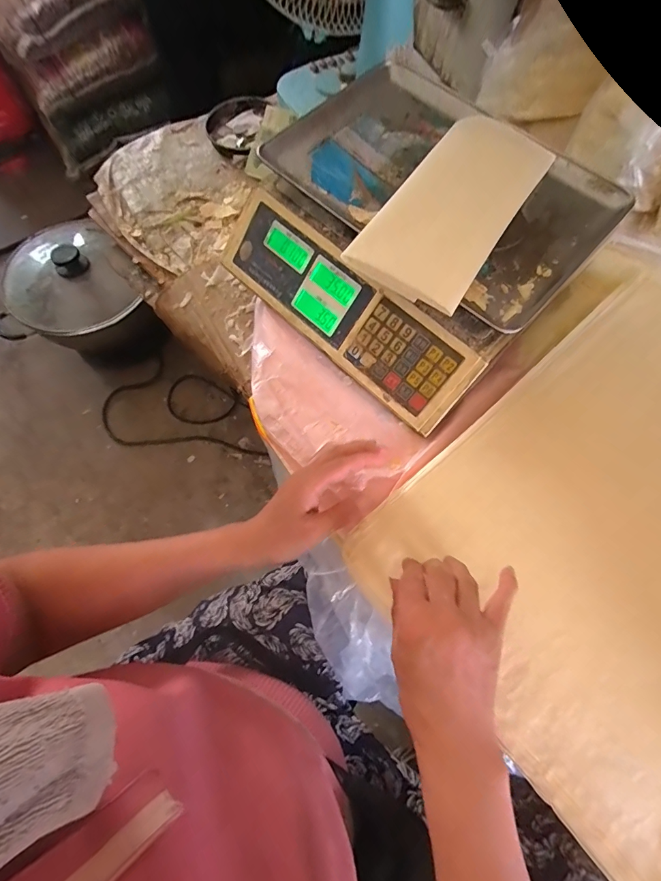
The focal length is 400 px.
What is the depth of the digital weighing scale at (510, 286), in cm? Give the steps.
Edges: (577, 163), (372, 395)
Real size ≈ 35.0 cm
Size in pixels = √((577 − 372)² + (395 − 163)²) = 310 px
Depth = focal length × real size / size in pixels = 400 × 35.0 / 310 = 45.2 cm
